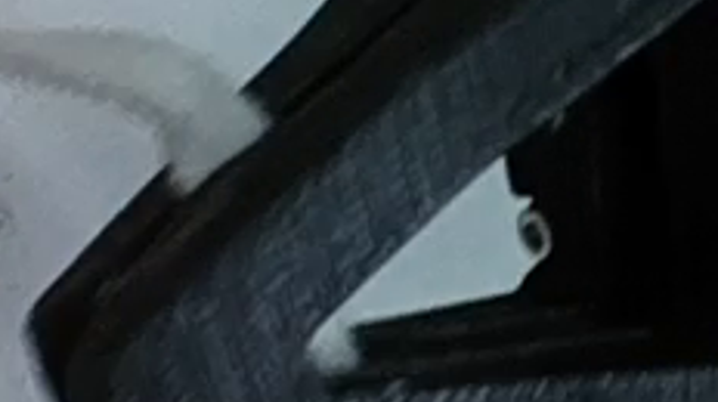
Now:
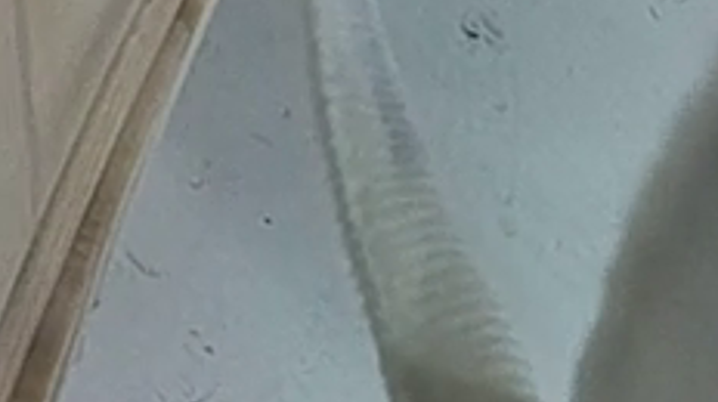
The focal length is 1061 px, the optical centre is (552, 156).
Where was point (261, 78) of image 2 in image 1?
out of view
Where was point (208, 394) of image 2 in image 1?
out of view
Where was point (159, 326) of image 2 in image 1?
out of view
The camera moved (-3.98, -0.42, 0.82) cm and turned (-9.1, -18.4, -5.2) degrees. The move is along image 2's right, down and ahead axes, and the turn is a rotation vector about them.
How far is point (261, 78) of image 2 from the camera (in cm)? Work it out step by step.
Match in image 1: out of view, so can't triangulate
Depth ≈ 24.3 cm
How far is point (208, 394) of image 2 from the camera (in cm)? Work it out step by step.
Match in image 1: out of view, so can't triangulate
Depth ≈ 21.1 cm
